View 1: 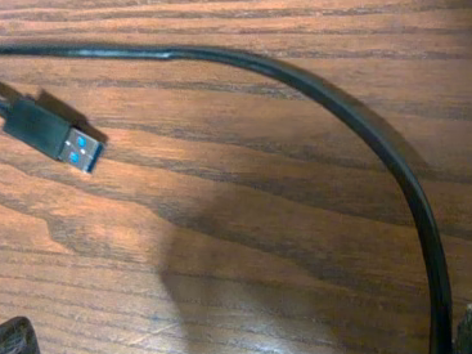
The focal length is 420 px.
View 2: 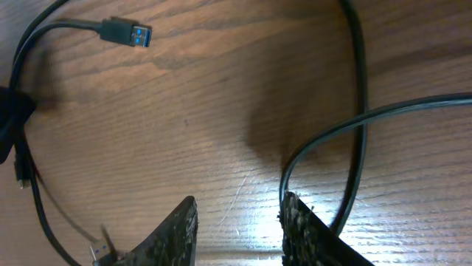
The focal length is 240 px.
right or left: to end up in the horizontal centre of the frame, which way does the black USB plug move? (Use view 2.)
Right.
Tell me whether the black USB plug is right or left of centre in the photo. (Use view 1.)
Left.
